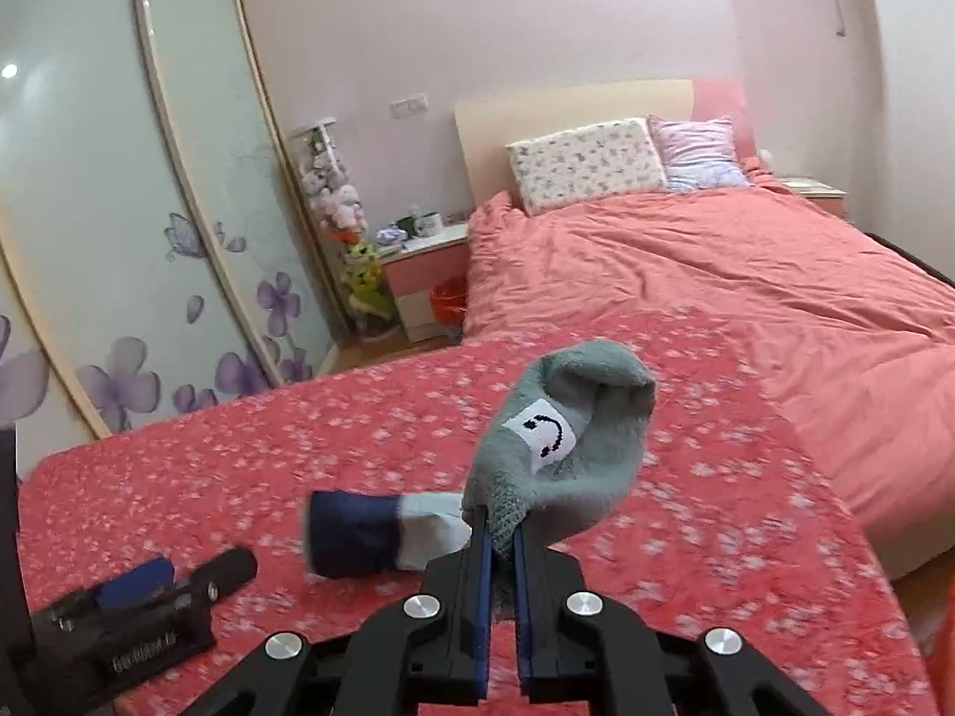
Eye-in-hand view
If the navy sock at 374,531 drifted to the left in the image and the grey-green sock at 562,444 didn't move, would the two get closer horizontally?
No

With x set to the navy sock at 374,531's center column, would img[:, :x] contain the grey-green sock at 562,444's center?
No

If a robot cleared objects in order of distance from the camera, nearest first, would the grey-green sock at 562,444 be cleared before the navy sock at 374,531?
Yes

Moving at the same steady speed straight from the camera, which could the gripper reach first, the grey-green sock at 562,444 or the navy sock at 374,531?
The grey-green sock

